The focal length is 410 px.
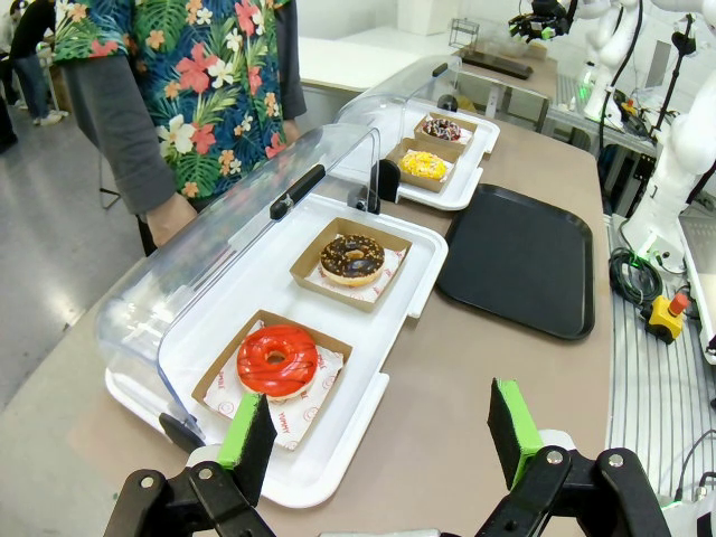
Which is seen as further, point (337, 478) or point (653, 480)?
point (653, 480)

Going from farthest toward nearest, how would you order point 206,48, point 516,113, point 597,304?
point 516,113
point 597,304
point 206,48

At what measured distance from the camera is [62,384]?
1.448 feet

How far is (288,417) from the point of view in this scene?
1.392ft

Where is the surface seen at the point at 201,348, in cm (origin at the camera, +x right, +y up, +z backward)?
(-19.7, -9.4, -48.3)

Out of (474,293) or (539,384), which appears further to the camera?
(474,293)

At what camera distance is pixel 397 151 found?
83.0 centimetres

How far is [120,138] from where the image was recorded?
464mm

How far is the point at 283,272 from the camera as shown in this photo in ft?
1.923

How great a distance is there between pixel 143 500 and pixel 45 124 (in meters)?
4.548

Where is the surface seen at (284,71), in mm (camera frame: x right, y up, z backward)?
(-152, 423, -763)

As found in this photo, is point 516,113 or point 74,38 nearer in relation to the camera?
point 74,38

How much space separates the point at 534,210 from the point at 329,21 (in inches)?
79.62

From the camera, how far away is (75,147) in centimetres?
259.8

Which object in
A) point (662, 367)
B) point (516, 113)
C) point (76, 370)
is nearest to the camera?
point (76, 370)

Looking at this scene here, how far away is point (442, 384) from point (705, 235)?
972mm

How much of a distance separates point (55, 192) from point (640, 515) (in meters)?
2.998

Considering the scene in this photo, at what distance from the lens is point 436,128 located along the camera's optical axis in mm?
897

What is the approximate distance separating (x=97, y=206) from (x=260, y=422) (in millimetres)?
2458

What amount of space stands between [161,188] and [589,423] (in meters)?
0.670

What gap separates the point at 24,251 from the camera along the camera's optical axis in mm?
1741

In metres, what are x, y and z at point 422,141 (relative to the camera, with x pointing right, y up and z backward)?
(0.147, 0.303, -0.885)

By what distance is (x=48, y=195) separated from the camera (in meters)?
2.119
